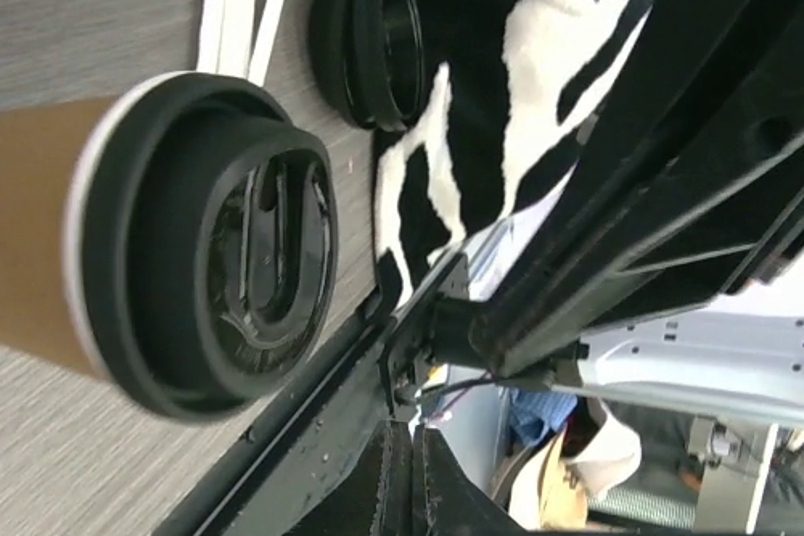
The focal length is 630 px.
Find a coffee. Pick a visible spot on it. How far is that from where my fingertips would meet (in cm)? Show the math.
Where the fingertips would meet: at (408, 435), depth ≈ 14.9 cm
Coffee: at (20, 242), depth ≈ 13.7 cm
Forward = object depth - fingertip depth = 13.7 - 14.9 = -1.2 cm
Right of the fingertips ≈ -8.5 cm
Down from the fingertips ≈ -4.3 cm
Straight-line distance = √(forward² + right² + down²) = √((-1.2)² + (-8.5)² + (-4.3)²) = 9.6 cm
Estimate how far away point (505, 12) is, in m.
0.406
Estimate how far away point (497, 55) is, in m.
0.422
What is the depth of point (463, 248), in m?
0.665
